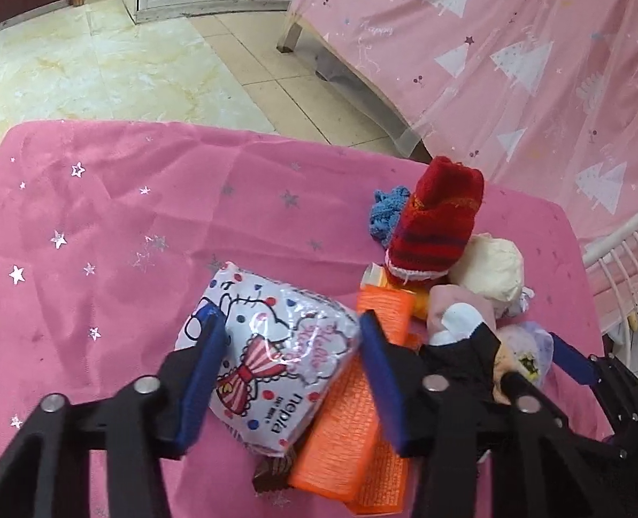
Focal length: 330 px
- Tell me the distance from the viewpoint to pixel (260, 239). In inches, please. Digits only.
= 7.0
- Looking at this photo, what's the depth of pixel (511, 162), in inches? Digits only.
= 37.6
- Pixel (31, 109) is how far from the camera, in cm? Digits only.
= 88.2
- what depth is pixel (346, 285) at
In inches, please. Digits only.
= 7.3
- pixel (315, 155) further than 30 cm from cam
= No.
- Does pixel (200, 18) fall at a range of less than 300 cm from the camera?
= Yes.
